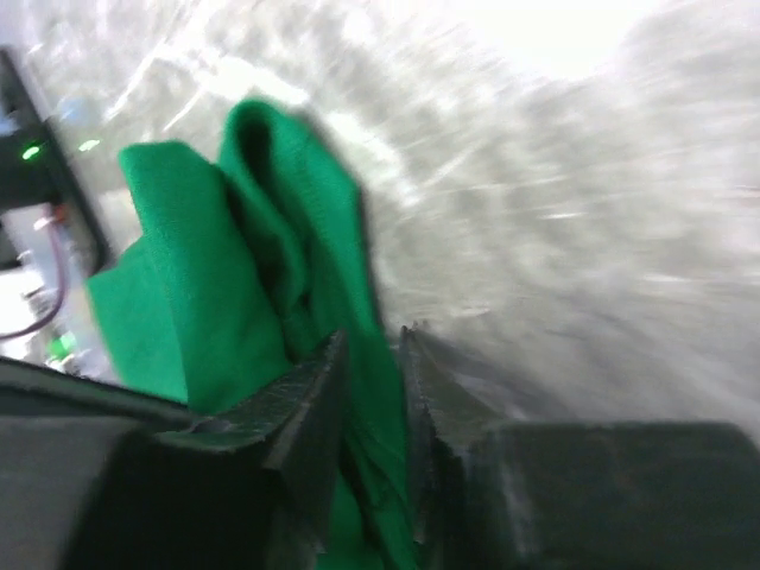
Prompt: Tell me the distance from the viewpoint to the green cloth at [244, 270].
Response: roughly 158 millimetres

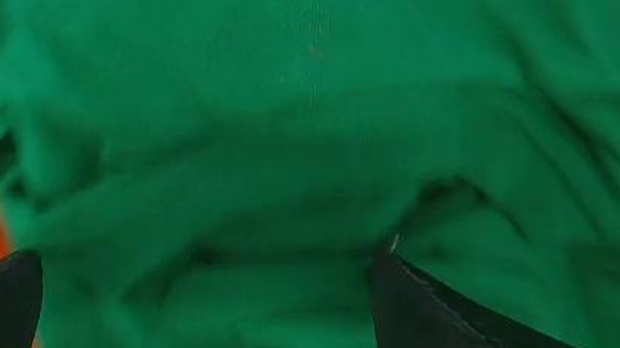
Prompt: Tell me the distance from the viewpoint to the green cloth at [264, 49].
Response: roughly 144 millimetres

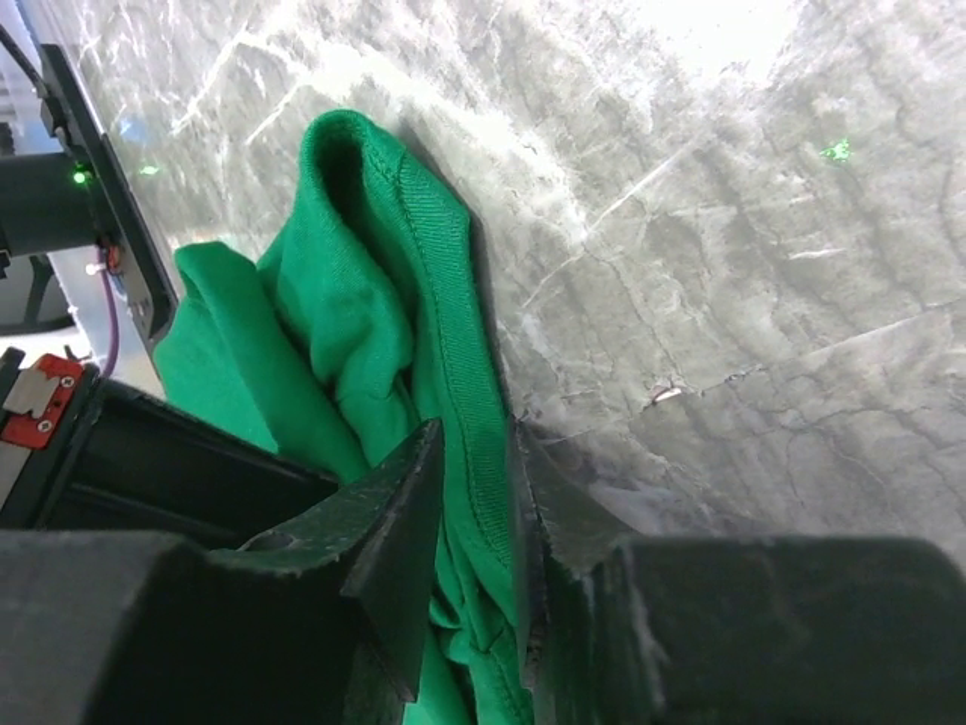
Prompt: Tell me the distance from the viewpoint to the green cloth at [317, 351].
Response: roughly 181 millimetres

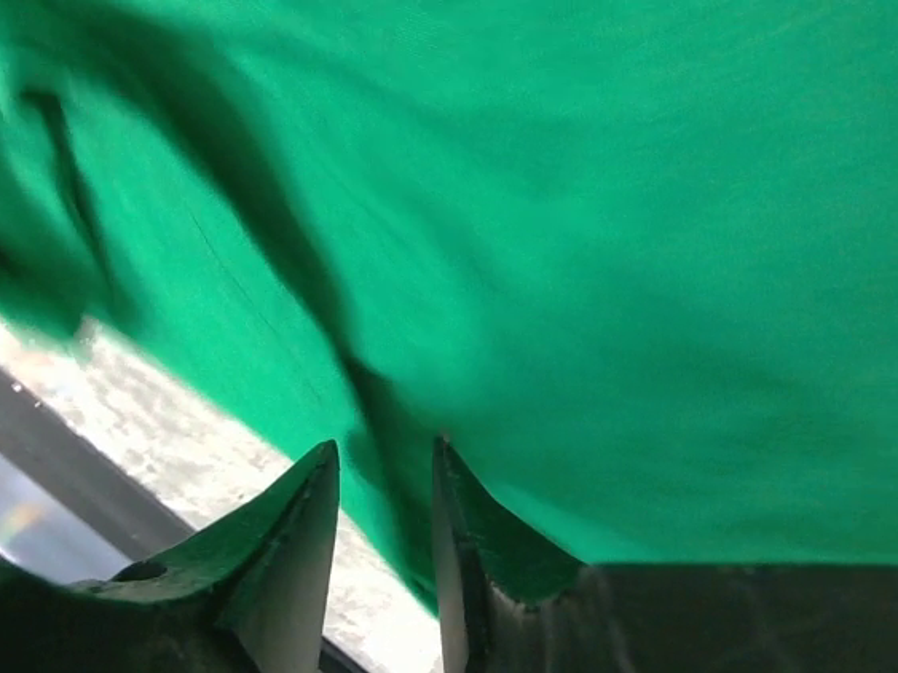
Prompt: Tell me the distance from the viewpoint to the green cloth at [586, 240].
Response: roughly 105 millimetres

